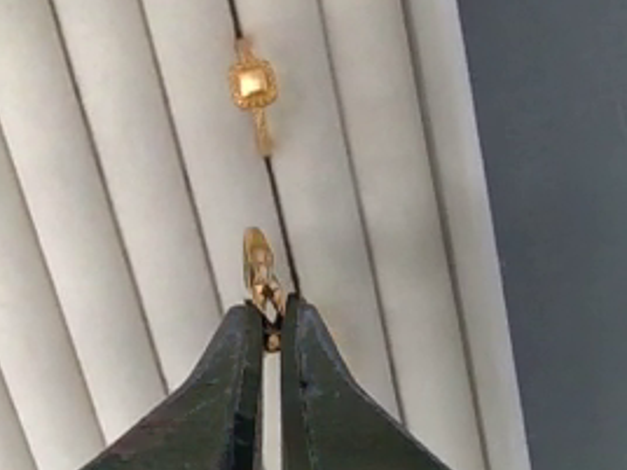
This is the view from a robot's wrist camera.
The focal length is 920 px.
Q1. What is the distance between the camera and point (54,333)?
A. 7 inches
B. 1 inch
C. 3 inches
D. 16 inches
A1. A.

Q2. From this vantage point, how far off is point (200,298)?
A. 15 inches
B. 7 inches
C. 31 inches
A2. B.

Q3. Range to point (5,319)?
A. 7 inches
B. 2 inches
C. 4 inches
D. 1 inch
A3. A.

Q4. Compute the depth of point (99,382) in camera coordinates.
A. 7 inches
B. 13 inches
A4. A.

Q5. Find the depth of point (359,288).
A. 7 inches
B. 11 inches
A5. A.

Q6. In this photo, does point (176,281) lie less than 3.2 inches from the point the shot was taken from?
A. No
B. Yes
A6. A.

